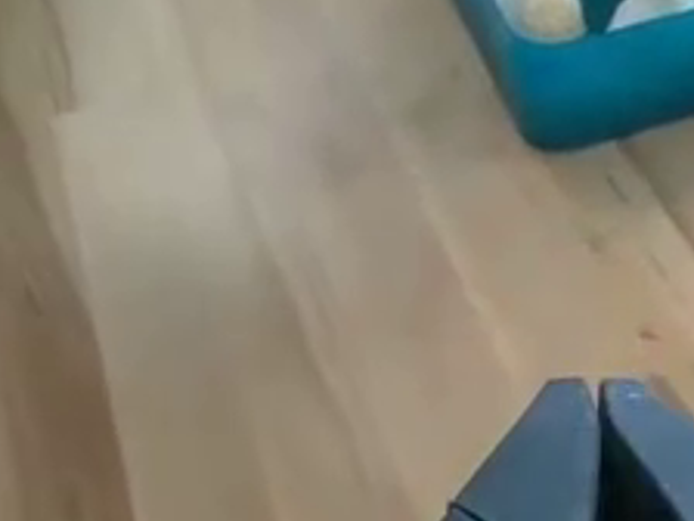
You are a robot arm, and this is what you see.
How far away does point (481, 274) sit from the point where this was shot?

0.387 metres.

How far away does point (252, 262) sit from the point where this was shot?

0.407 metres.

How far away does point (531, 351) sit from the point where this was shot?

0.362 metres.

